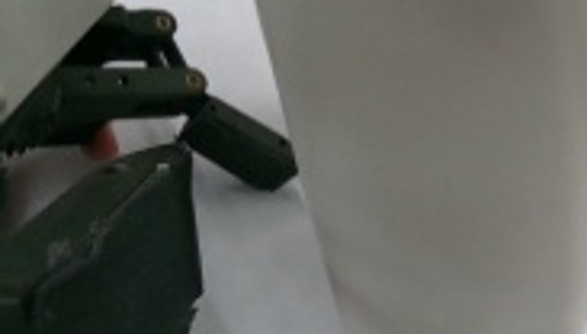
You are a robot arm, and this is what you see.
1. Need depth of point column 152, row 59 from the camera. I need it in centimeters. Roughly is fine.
About 25 cm.
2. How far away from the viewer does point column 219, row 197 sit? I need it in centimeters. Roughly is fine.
27 cm.
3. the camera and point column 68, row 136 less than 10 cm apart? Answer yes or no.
No
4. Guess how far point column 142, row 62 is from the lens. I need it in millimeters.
Roughly 251 mm from the viewpoint.
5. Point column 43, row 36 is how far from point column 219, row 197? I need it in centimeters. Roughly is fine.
12 cm
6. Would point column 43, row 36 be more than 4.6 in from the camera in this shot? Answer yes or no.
Yes
